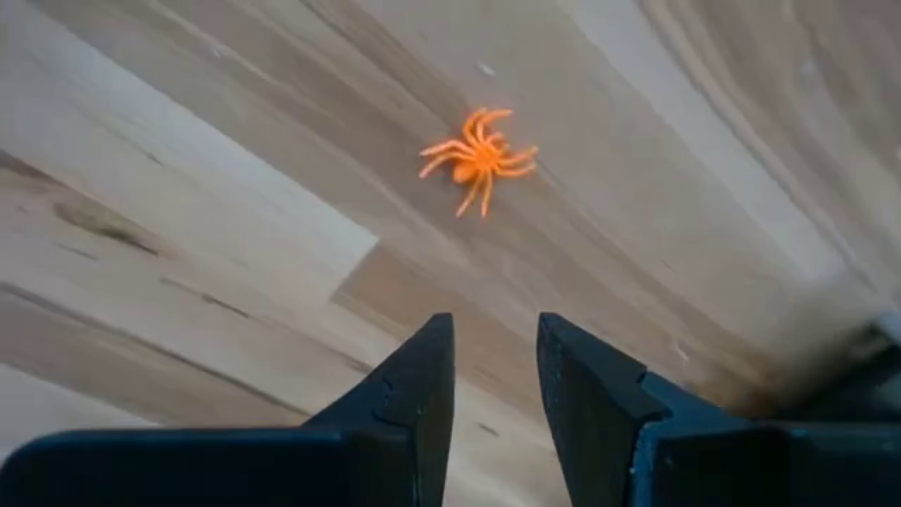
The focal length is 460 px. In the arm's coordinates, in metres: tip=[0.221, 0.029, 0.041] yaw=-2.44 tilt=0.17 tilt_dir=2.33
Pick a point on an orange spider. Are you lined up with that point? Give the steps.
Orange spider: pixel (480, 155)
Where the gripper would land: (489, 228)
Gap right in the image ≈ -0.004 m
Gap up in the image ≈ 0.025 m
Image right, in the arm's axes = (cos(yaw), sin(yaw)) = (cos(-2.44), sin(-2.44)) = (-0.764, -0.645)
Image up, in the arm's axes = (-sin(yaw), cos(yaw)) = (0.645, -0.764)
Move = gap right × image right + gap up × image up = -0.004 × (-0.764, -0.645) + 0.025 × (0.645, -0.764) = (0.019, -0.017) m
New position = tip + move = (0.221, 0.029) + (0.019, -0.017) = (0.240, 0.012) m
Length of the move = √(0.019² + (-0.017)²) = 0.025 m
Lined up (within 0.02 m)? 0.025 ≥ 0.02, so no
